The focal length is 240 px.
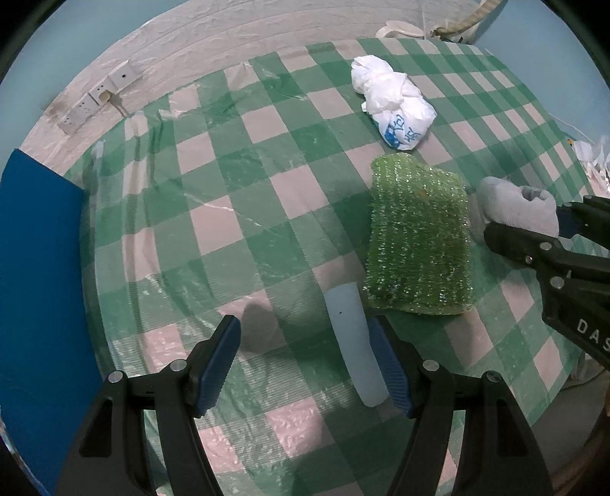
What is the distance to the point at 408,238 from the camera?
0.420 ft

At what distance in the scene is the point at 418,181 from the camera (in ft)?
0.46

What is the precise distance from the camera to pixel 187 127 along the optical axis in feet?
0.53

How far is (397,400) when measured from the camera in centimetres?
6.9

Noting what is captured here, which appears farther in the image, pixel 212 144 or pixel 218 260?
pixel 212 144

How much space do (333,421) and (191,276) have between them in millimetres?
123

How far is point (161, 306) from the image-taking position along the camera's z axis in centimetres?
12.6

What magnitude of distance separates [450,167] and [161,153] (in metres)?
0.24

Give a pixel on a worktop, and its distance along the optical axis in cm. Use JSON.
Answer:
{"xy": [236, 244], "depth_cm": 14.1}

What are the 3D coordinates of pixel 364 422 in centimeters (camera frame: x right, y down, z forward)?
(3.6, 9.8, 11.0)

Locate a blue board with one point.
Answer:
(38,305)

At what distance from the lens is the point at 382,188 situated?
5.62 inches

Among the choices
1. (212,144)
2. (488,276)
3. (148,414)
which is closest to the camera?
(148,414)

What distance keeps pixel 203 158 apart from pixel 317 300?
133mm

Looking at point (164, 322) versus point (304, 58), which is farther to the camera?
point (304, 58)

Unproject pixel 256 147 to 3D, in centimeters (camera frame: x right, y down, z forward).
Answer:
(-3.5, -8.1, 15.8)

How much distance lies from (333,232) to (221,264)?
72mm

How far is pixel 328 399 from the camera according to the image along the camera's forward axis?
11.6cm

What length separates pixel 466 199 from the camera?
0.455 feet
